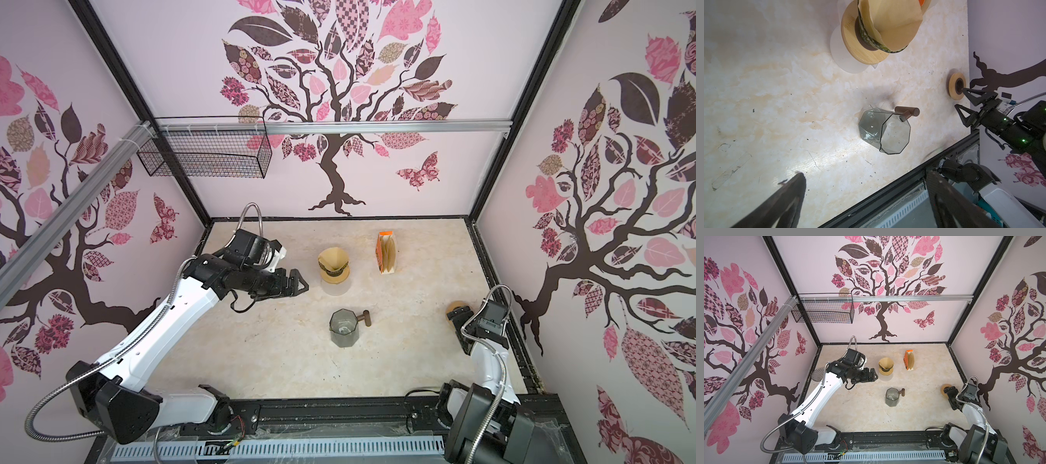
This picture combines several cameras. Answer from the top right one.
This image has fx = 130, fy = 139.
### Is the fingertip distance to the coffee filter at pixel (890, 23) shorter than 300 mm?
yes

